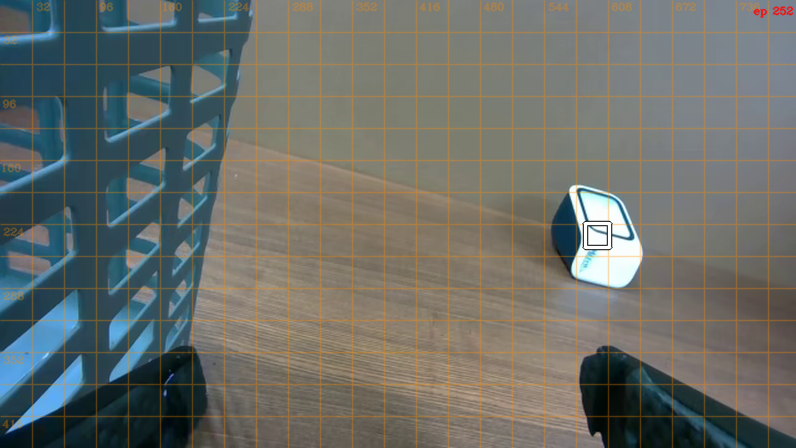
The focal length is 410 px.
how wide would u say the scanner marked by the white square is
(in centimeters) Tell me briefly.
12.1 centimetres, roughly.
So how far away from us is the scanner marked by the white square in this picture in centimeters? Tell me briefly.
50.4 centimetres.
